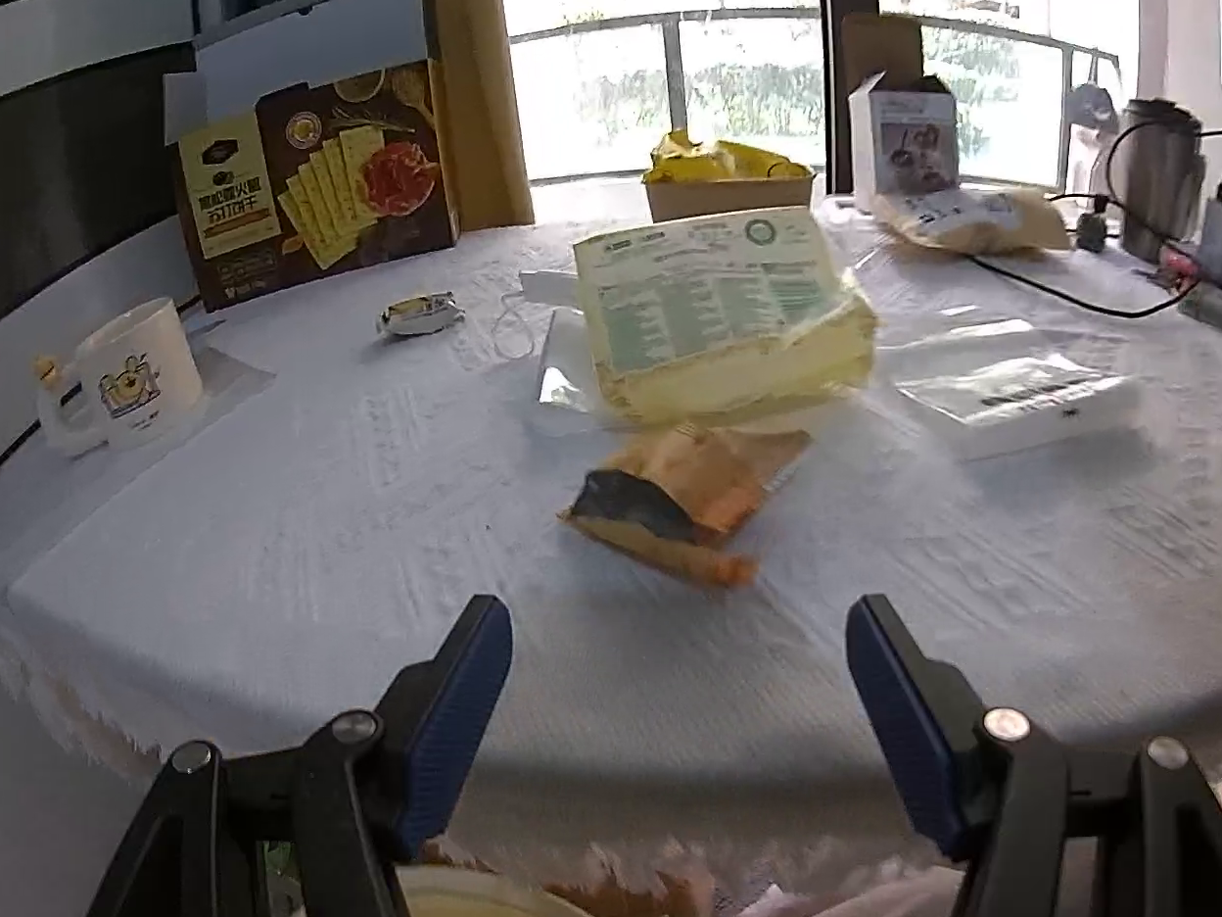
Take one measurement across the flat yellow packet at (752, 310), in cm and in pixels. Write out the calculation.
Physical size ≈ 12.4 cm
Endpoints: (587, 344), (859, 289)
Apparent size = sqrt((859 - 587)^2 + (344 - 289)^2) = 278 px
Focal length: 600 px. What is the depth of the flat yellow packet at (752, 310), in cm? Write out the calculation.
Distance from the camera = focal length * physical size / apparent size = 600 * 12.4 / 278 = 26.8 cm
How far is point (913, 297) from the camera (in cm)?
39.3
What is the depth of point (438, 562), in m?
0.216
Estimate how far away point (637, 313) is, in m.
0.257
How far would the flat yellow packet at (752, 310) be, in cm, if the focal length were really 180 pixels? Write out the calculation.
Distance from the camera = focal length * physical size / apparent size = 180 * 12.4 / 278 = 8.0 cm
